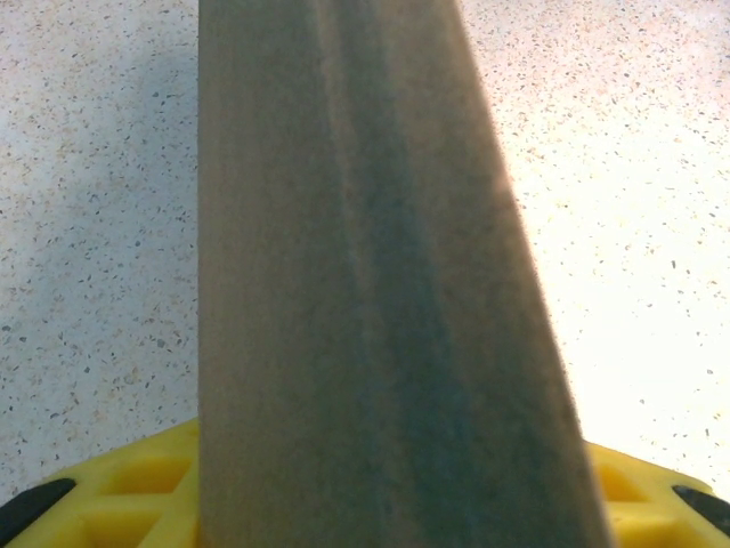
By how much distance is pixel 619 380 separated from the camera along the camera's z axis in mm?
241

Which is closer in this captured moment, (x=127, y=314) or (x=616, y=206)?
(x=127, y=314)

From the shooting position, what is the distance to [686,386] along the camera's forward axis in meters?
0.240

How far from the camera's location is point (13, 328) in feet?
0.780

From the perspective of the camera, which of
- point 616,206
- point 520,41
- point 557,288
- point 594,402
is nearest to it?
point 594,402

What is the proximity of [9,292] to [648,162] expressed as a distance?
39.8 cm

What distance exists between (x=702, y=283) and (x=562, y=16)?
22.3cm

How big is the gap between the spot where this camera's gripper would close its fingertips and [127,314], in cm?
20.1

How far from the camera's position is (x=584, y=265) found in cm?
26.5

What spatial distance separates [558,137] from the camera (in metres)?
0.297

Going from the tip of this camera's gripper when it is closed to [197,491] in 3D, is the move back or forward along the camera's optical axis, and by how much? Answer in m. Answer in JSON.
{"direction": "back", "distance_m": 0.026}

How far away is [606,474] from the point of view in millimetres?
64

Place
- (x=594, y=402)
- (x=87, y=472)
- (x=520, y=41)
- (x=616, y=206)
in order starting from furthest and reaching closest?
1. (x=520, y=41)
2. (x=616, y=206)
3. (x=594, y=402)
4. (x=87, y=472)

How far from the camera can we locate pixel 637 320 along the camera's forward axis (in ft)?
0.831

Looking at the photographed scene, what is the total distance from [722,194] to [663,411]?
153 millimetres

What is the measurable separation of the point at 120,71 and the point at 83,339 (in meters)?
0.188

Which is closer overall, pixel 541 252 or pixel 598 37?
pixel 541 252

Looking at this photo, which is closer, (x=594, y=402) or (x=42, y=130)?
(x=594, y=402)

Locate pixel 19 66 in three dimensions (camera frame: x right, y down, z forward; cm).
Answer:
(-23.6, -14.1, 30.1)

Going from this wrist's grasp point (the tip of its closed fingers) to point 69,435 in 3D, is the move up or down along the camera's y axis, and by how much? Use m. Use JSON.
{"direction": "down", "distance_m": 0.047}

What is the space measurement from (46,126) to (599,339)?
36.6cm

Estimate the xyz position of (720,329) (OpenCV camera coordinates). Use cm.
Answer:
(20.4, 3.2, 25.3)

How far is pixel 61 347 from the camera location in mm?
236

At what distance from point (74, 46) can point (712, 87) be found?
1.497ft

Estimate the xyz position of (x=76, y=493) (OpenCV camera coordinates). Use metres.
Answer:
(-0.040, 0.030, 0.060)

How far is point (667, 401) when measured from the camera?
0.237 m

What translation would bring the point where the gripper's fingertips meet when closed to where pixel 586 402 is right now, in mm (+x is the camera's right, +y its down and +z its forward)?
(118, 35, 143)
